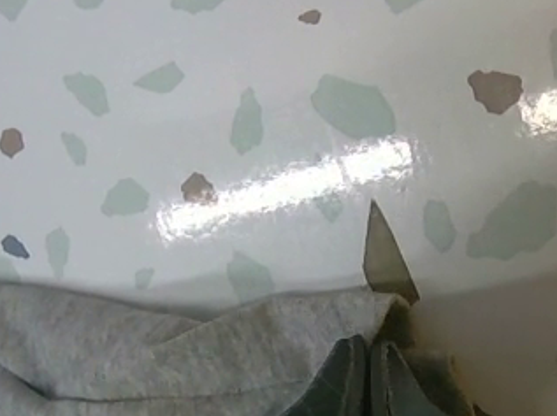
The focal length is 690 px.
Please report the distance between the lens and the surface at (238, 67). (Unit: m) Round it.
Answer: Approximately 0.17 metres.
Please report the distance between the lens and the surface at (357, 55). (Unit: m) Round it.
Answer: Approximately 0.15 metres.
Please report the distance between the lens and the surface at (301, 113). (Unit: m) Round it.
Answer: Approximately 0.16 metres.
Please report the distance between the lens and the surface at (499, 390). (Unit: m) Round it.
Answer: Approximately 0.15 metres.
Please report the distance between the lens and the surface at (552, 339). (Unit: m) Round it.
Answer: Approximately 0.14 metres.
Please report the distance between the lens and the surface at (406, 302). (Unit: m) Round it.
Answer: Approximately 0.16 metres.
